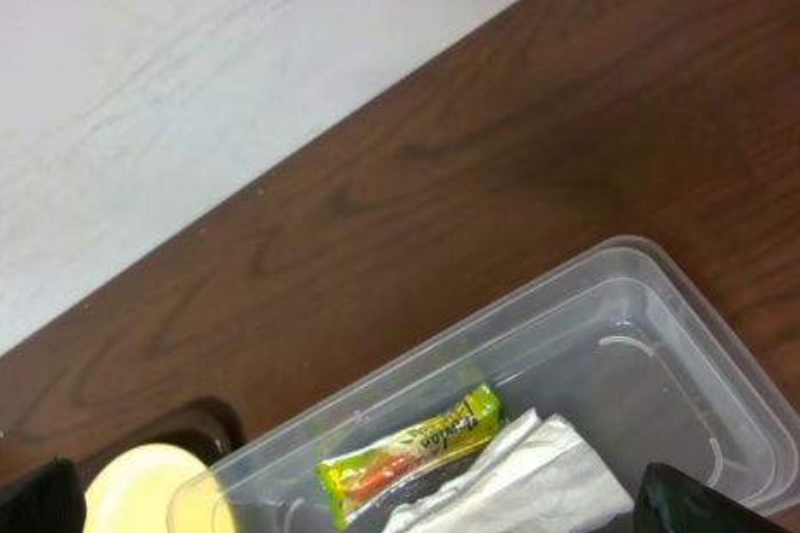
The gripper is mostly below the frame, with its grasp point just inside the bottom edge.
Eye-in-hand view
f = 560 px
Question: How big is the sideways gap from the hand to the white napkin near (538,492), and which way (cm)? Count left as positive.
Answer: -11

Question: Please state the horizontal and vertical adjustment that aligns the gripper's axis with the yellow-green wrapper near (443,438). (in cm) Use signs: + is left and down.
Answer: -6, 15

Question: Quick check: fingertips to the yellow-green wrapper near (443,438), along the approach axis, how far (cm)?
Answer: 22

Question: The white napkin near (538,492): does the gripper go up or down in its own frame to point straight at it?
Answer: down

